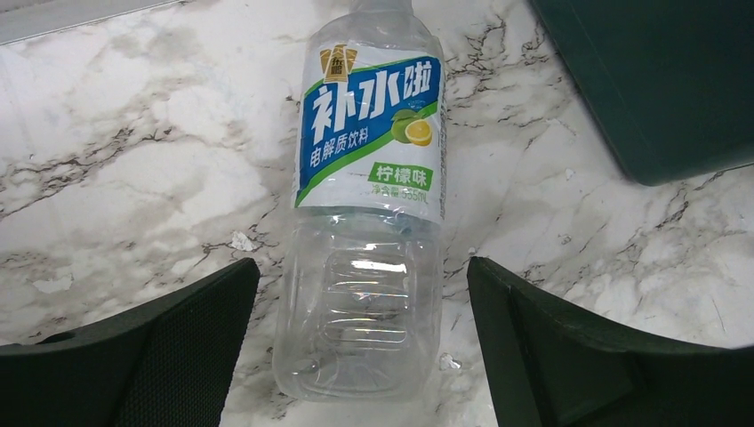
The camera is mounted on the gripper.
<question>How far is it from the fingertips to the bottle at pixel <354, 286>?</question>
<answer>0.8 centimetres</answer>
